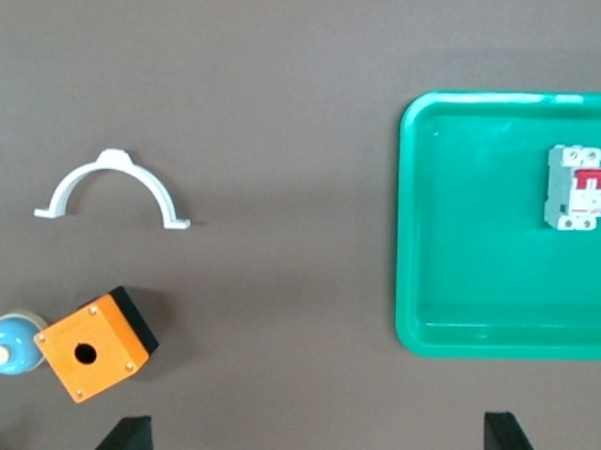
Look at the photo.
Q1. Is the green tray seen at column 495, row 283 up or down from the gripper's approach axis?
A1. You'd move down.

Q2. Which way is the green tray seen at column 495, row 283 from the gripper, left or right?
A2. Right, I think.

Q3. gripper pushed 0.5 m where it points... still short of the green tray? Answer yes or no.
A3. no

